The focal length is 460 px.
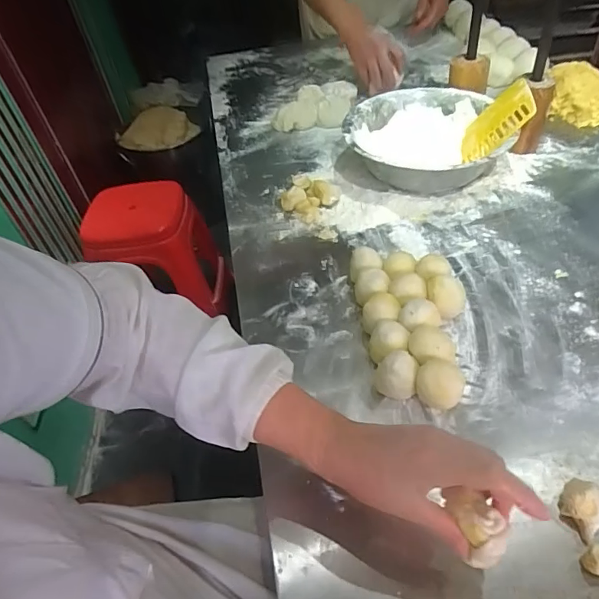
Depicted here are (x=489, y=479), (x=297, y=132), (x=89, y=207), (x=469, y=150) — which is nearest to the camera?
(x=489, y=479)

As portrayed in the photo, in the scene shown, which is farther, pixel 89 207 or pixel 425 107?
pixel 89 207

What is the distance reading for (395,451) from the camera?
34.2cm

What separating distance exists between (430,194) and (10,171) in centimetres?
105.9

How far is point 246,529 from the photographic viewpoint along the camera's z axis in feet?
1.71

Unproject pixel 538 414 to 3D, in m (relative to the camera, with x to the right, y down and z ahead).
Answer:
(0.257, 0.123, 0.474)

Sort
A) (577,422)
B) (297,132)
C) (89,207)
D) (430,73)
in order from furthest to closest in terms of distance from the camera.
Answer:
1. (89,207)
2. (430,73)
3. (297,132)
4. (577,422)

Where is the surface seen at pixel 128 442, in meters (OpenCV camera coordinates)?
(-0.529, 0.447, 1.467)

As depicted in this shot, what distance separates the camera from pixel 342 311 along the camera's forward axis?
0.61 meters

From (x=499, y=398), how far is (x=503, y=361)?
0.169 feet

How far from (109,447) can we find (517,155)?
1.35 metres

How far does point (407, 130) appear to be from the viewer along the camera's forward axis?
0.88 m

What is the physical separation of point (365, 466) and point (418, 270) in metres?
0.31

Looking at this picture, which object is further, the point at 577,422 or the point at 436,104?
the point at 436,104

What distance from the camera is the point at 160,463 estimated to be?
57.00 inches

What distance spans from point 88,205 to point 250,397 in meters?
1.43

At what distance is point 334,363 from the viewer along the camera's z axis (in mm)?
552

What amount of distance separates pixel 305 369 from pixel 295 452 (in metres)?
0.19

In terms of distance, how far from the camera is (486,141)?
30.54 inches

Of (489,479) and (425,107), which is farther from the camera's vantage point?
(425,107)

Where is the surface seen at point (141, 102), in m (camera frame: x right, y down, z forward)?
(-0.743, -0.932, 2.319)

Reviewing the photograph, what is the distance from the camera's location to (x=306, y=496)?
0.46m

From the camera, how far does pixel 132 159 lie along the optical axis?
78.17 inches
